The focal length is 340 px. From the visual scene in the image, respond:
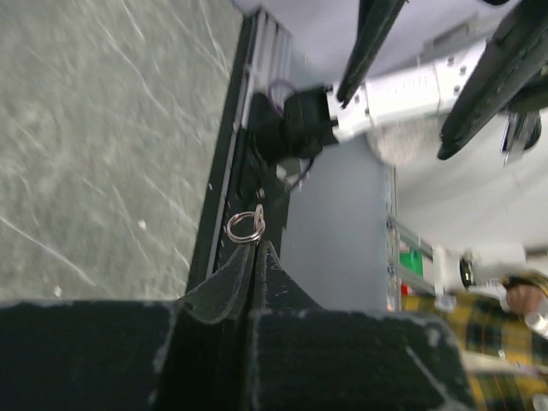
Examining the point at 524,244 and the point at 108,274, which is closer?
the point at 108,274

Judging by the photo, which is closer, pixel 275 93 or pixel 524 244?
pixel 275 93

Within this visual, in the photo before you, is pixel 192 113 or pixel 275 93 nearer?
pixel 192 113

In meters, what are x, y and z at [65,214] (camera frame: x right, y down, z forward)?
(-0.204, 0.007, 0.326)

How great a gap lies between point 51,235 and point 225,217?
0.215 metres

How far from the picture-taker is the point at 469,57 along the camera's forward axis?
378 millimetres

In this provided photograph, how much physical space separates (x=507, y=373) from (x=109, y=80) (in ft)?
3.416

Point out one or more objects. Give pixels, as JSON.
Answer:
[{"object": "key", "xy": [255, 221]}]

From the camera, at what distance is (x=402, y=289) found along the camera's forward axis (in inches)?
36.48

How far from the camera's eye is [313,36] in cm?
68.6

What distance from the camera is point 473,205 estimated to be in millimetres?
1532

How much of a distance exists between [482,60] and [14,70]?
1.268 feet

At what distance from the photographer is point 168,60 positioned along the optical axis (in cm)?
45.3

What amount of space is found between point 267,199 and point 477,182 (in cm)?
118.2

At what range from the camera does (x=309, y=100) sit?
1.478 ft

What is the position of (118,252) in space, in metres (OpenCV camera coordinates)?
(-0.165, 0.048, 0.356)

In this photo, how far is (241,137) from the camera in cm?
52.3

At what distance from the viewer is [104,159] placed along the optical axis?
364mm
